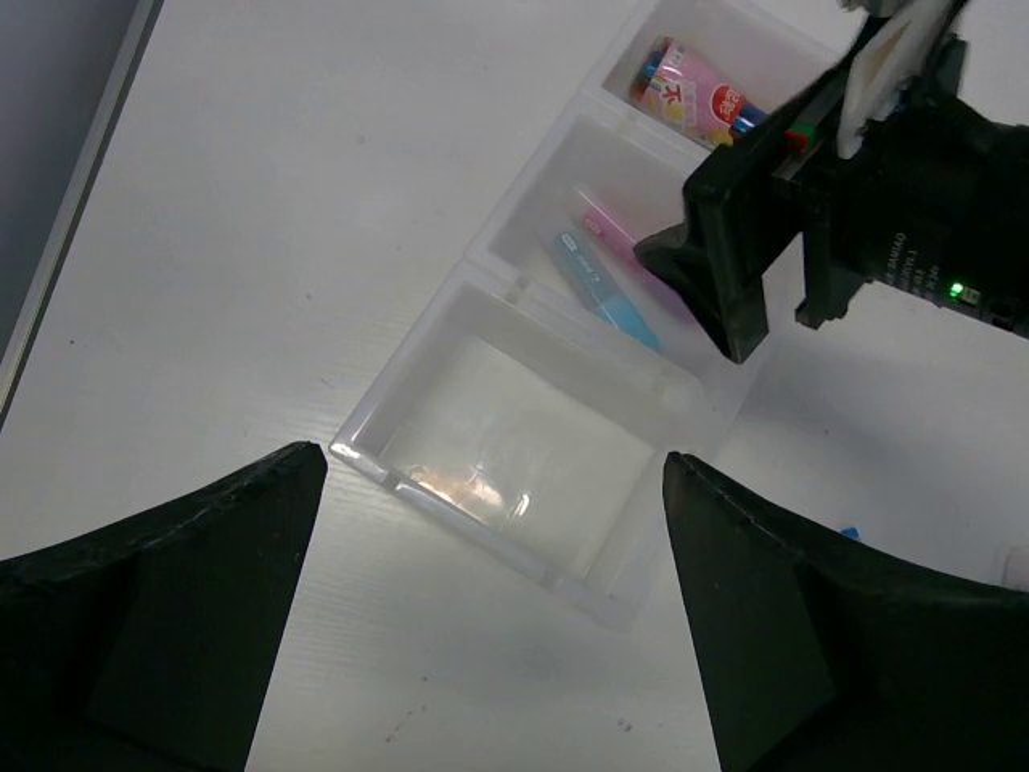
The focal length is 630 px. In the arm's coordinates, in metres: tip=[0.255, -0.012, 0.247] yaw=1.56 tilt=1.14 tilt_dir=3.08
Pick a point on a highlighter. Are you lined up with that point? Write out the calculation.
Highlighter: at (576, 264)
Spot straight below the gripper: (463, 510)
Error right in the image: about 0.068 m
Error up in the image: about 0.157 m
Image right, in the arm's axes = (cos(yaw), sin(yaw)) = (cos(1.56), sin(1.56)) = (0.011, 1.000)
Image up, in the arm's axes = (-sin(yaw), cos(yaw)) = (-1.000, 0.011)
Move = error right * image right + error up * image up = 0.068 * (0.011, 1.000) + 0.157 * (-1.000, 0.011) = (-0.156, 0.070) m
Goal = tip + move = (0.255, -0.012) + (-0.156, 0.070) = (0.099, 0.058) m
Distance to move = sqrt((-0.156)^2 + 0.070^2) = 0.171 m
Lined up (within 0.02 m)? 0.171 >= 0.02, so no
